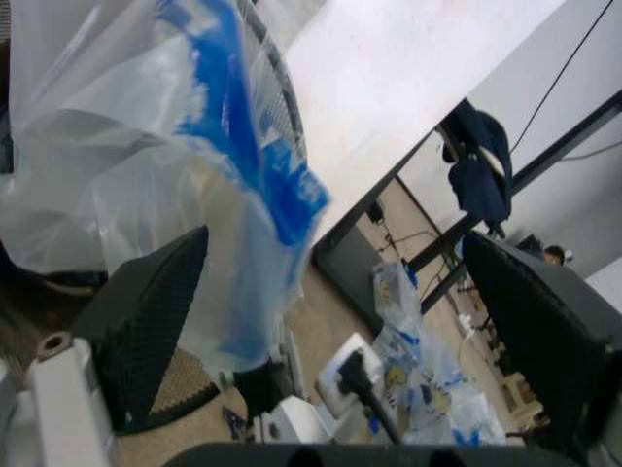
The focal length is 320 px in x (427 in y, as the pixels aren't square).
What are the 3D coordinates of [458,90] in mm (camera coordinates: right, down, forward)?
(305, -228, 649)

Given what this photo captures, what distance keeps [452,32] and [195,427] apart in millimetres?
688

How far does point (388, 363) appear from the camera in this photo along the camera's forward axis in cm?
119.3

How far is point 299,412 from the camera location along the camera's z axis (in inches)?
7.93

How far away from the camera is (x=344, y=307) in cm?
117.2

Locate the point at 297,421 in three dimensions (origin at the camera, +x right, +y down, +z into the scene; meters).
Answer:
(-0.008, 0.086, 0.197)

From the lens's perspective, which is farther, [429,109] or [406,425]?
[406,425]

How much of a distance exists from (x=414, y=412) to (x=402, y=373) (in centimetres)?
10.5

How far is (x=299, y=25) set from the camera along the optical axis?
461 mm

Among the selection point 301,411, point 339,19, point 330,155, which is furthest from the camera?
point 330,155

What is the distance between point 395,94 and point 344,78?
0.383ft

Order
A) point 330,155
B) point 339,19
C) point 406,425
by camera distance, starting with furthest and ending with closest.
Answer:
point 406,425 → point 330,155 → point 339,19

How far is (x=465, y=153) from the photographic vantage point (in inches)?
42.10

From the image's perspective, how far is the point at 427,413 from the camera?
1018mm

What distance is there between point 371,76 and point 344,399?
47.9 cm

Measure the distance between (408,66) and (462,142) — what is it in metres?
0.595

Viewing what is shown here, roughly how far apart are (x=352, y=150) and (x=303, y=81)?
0.174 m

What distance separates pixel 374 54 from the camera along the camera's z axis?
54.1 cm

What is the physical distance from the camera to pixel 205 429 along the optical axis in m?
0.554

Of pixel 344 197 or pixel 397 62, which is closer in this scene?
pixel 397 62

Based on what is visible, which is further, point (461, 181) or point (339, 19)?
point (461, 181)

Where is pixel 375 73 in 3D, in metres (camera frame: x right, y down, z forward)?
(0.116, -0.221, 0.564)

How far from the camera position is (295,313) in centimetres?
92.9
